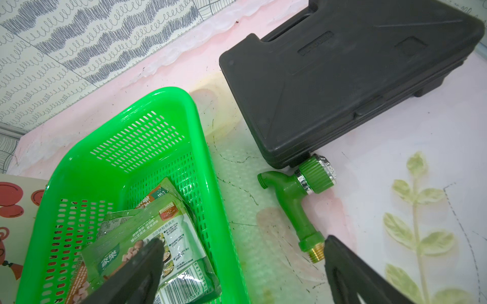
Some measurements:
So is the green tap at <297, 194> left of the fingers, or right of them? Right, no doubt.
Along the approach axis, how far is the green tap at <297, 194> ahead of the jaws? The green tap at <297, 194>: 91 millimetres.
